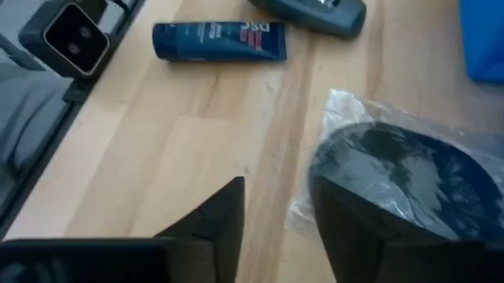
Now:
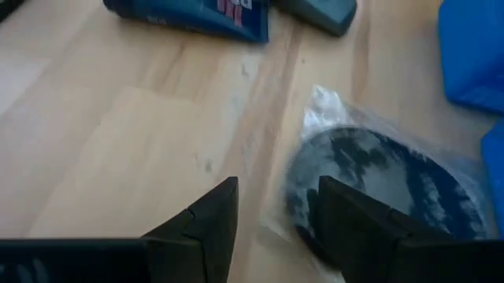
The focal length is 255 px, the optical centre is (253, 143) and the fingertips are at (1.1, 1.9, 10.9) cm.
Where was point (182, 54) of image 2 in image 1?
[218, 83]
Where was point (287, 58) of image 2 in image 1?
[304, 69]
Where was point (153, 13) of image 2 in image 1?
[192, 56]
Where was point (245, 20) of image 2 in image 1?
[264, 44]
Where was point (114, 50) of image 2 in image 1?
[168, 90]
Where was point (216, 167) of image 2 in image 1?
[252, 170]
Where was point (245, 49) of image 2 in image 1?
[267, 68]
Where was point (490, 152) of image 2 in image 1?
out of view
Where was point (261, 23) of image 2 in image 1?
[278, 44]
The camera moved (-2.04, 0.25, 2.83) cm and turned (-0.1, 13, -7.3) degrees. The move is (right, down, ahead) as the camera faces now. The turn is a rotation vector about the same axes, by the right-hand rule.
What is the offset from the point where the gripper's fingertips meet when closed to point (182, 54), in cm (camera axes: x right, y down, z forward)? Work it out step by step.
Match in image 1: (218, 83)
Lens distortion: small
Corrected for the turn = (218, 83) rotated by (0.1, -13, 7.3) degrees = (165, 71)
Disparity in x = 165 - 182 = -17 px
Pixels from centre = 165 - 253 = -88 px
Depth = (focal length * move right - pixels from centre * move ahead) / disparity = (255 * (-2.04) - (-88) * 2.83) / (-17) = (-520.2 - (-249.04)) / (-17) = -271.16 / (-17) = 16.0 cm
Right of the camera = (x - centre x) * depth / focal length = (182 - 253) * 16.0 / 255 = -4.5 cm
Down from the camera = (y - centre y) * depth / focal length = (54 - 143) * 16.0 / 255 = -5.6 cm
Offset = (right, down, depth) - fingertips = (-4.5, -5.6, 16.0) - (1.1, 1.9, 10.9) = (-5.6, -7.5, 5.1) cm
If I closed now, would that point be between the fingertips? no
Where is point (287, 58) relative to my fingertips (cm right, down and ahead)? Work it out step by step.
Match in image 1: (304, 69)
Lens distortion: small
Corrected for the turn = (304, 69) rotated by (0.1, -13, 7.3) degrees = (254, 74)
Disparity in x = 254 - 287 = -33 px
Pixels from centre = 254 - 253 = 1 px
Depth = (focal length * move right - pixels from centre * move ahead) / disparity = (255 * (-2.04) - 1 * 2.83) / (-33) = (-520.2 - 2.83) / (-33) = -523.03 / (-33) = 15.8 cm
Right of the camera = (x - centre x) * depth / focal length = (287 - 253) * 15.8 / 255 = 2.1 cm
Down from the camera = (y - centre y) * depth / focal length = (58 - 143) * 15.8 / 255 = -5.3 cm
Offset = (right, down, depth) - fingertips = (2.1, -5.3, 15.8) - (1.1, 1.9, 10.9) = (1.0, -7.2, 4.9) cm
If I closed now, would that point be between the fingertips? no
